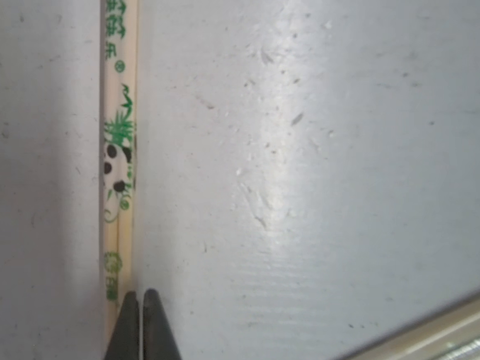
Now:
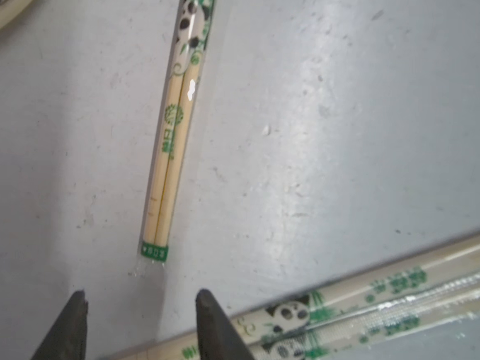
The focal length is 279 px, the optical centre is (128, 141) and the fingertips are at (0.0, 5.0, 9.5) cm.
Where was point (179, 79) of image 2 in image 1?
[112, 226]
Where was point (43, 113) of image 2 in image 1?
out of view
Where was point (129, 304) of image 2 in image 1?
out of view
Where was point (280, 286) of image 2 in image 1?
out of view
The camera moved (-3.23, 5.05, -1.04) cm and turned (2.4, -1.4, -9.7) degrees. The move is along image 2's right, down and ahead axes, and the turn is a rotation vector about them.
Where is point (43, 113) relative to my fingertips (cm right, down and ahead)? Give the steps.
In image 1: out of view, so can't triangulate
Depth by eye ≈ 12.3 cm
Right of the camera = (x - centre x) · depth / focal length = (43 - 128) · 12.3 / 279 = -3.7 cm
Down from the camera = (y - centre y) · depth / focal length = (113 - 141) · 12.3 / 279 = -1.2 cm
Offset = (right, down, depth) - fingertips = (-3.7, -1.2, 12.3) - (0.0, 5.0, 9.5) = (-3.7, -6.2, 2.8) cm
Would closing now pinch that exact spot? no
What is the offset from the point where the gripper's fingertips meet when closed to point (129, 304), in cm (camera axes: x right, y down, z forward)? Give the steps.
In image 1: out of view, so can't triangulate
Depth by eye ≈ 12.8 cm
Right of the camera ≈ 0.0 cm
Down from the camera ≈ 7.0 cm
Offset = (right, down, depth) - fingertips = (0.0, 7.0, 12.8) - (0.0, 5.0, 9.5) = (0.0, 2.0, 3.3) cm
Would closing now pinch that exact spot? no
